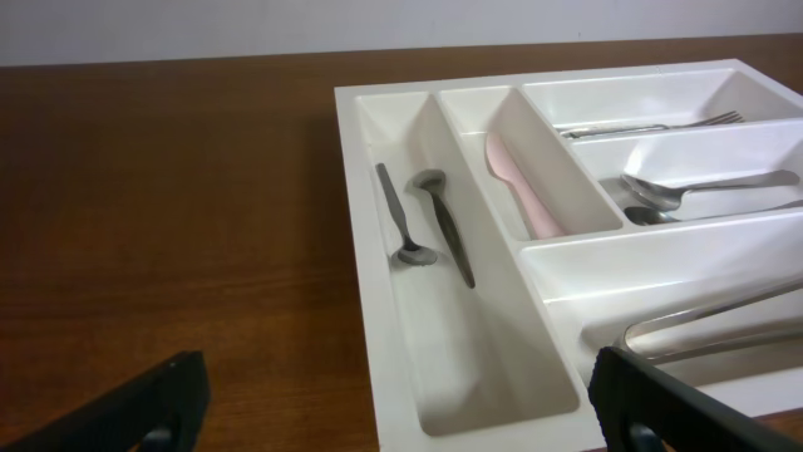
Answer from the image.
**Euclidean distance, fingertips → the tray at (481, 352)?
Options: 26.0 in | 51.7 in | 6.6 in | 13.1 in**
6.6 in

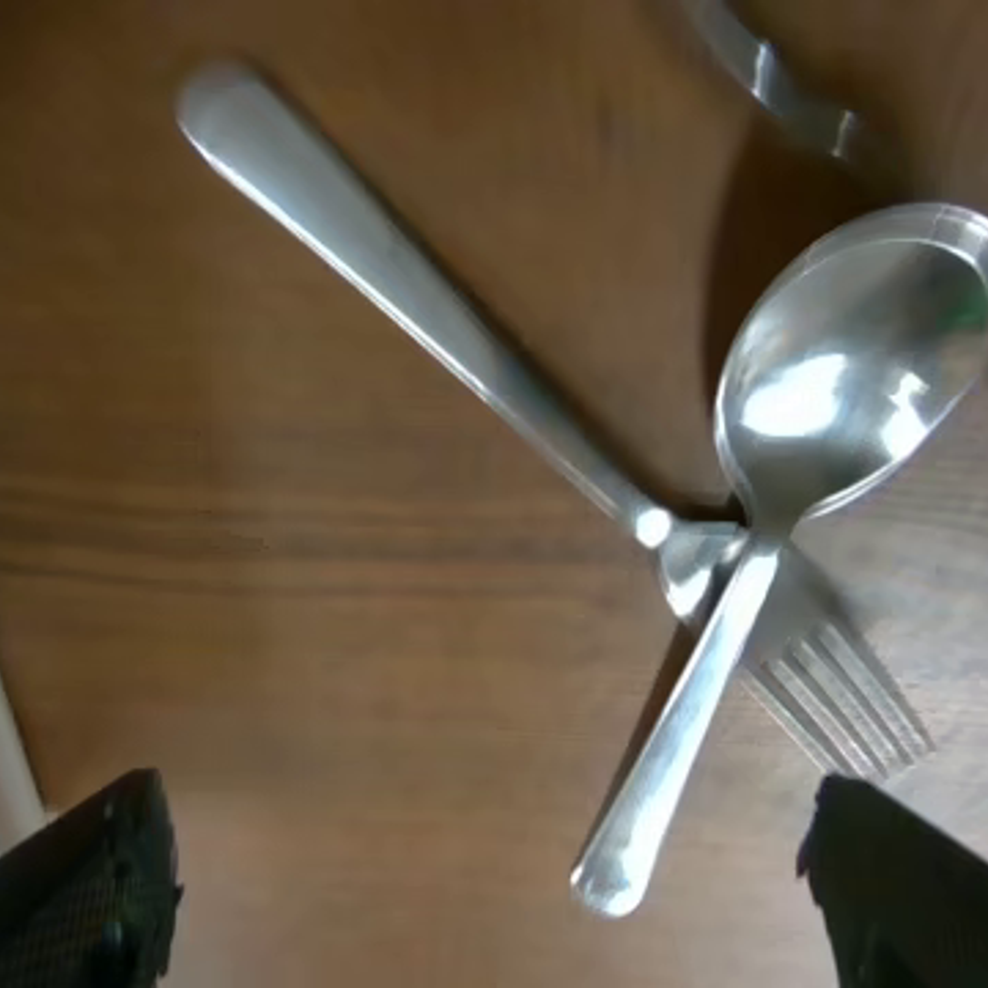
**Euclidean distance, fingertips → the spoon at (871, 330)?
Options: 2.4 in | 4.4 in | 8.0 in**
4.4 in

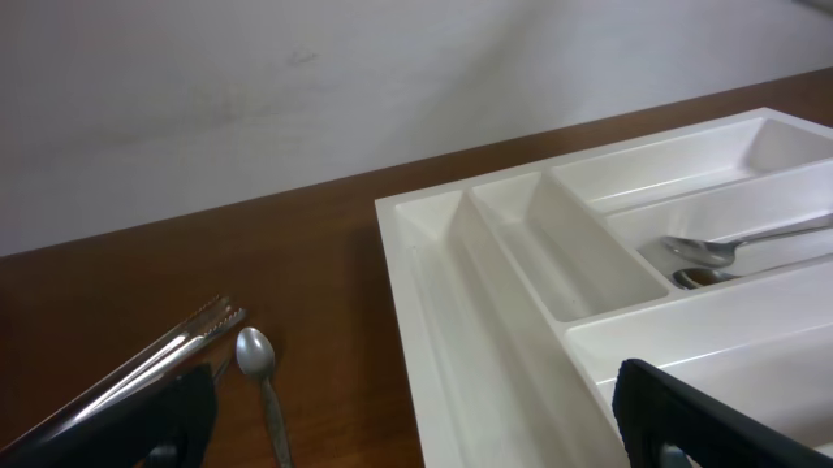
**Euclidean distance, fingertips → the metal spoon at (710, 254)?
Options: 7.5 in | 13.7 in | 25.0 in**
13.7 in

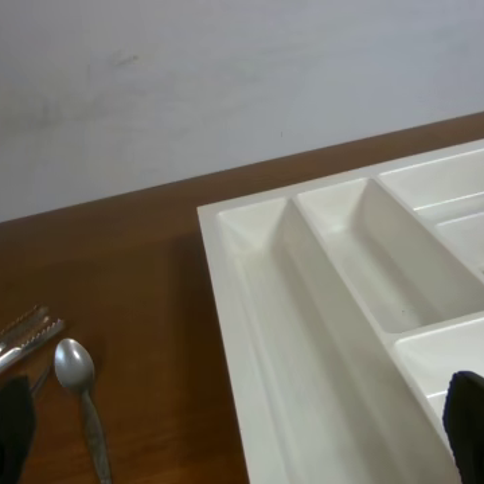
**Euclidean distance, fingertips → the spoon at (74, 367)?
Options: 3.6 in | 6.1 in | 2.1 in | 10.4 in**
10.4 in

